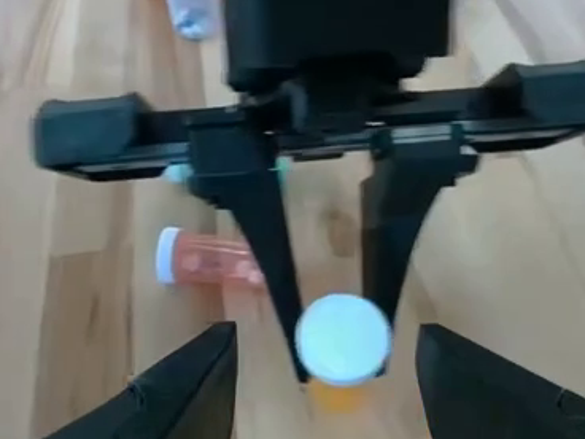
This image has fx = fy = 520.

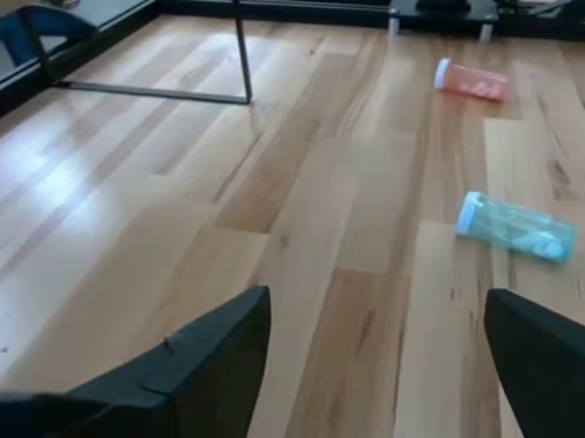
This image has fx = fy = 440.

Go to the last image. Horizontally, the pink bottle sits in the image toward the right.
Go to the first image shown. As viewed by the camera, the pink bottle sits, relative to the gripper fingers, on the left.
